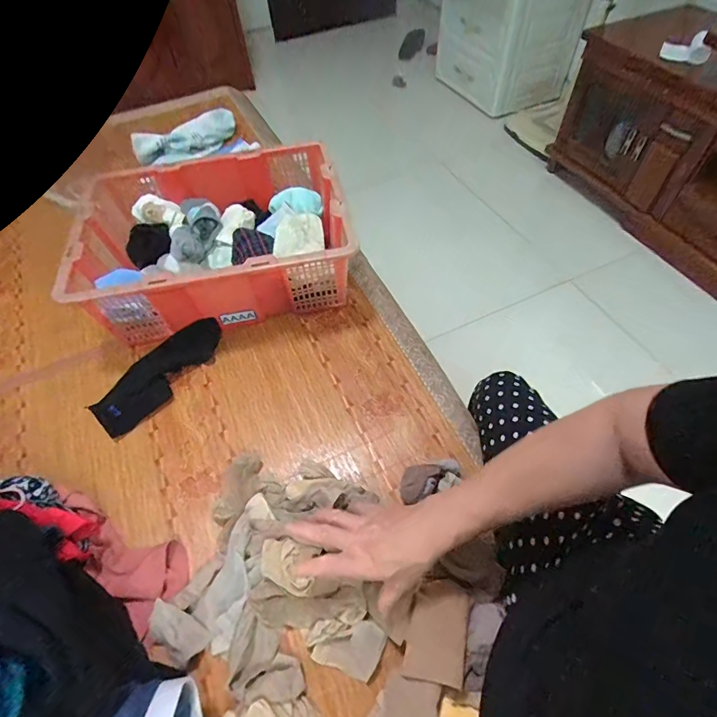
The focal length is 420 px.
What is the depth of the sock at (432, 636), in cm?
46.7
